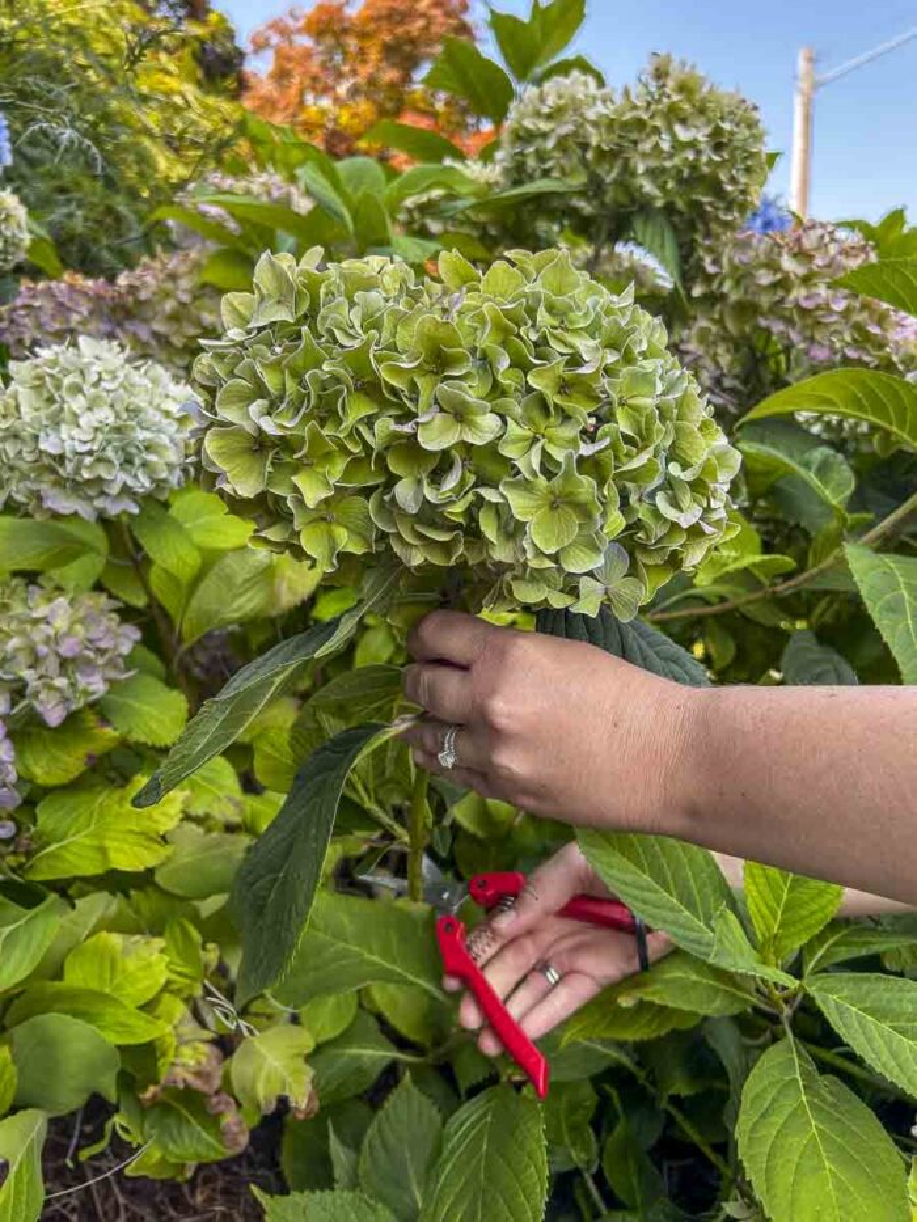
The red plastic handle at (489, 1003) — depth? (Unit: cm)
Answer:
66.2 cm
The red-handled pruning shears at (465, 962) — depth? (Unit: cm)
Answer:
67.6 cm
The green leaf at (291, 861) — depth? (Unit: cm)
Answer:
57.9 cm
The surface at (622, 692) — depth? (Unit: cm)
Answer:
51.9 cm
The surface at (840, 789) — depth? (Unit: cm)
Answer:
48.8 cm
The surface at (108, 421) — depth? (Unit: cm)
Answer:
74.5 cm
